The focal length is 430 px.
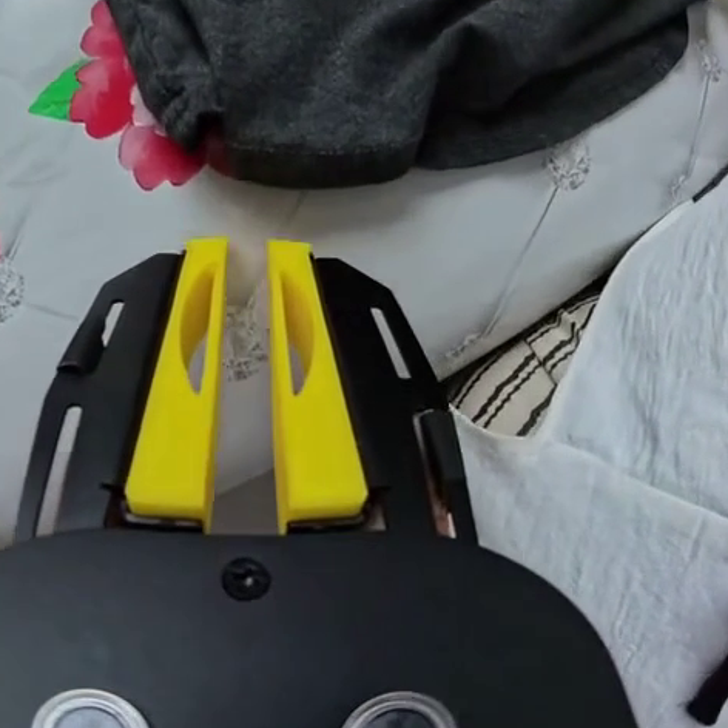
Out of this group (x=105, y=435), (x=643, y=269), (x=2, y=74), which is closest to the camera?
(x=105, y=435)

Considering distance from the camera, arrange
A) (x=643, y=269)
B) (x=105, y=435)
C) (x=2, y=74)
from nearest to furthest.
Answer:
1. (x=105, y=435)
2. (x=2, y=74)
3. (x=643, y=269)

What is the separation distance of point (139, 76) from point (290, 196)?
91 mm

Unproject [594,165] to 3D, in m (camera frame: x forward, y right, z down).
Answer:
(0.205, 0.130, -0.095)

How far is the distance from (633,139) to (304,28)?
0.20 metres

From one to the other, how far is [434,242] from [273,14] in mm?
128

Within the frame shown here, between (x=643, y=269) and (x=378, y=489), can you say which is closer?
(x=378, y=489)

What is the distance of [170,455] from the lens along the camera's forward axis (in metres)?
0.07

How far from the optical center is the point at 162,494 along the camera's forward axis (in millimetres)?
64

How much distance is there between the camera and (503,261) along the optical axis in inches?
8.10

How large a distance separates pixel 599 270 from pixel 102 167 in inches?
10.49

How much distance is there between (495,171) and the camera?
192 millimetres

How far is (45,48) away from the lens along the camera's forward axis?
0.431ft

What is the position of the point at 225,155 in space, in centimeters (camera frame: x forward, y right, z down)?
(15.6, -5.5, -8.4)

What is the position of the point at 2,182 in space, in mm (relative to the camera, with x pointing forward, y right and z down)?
(143, -169, -77)

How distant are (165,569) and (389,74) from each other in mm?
193

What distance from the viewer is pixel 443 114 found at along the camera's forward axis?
17.7 cm

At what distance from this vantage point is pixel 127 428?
0.07 meters

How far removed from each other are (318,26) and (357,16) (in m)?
0.02

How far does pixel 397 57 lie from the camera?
0.16 meters

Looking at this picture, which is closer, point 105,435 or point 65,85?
point 105,435

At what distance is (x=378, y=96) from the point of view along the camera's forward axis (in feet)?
0.53

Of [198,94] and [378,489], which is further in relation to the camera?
[198,94]
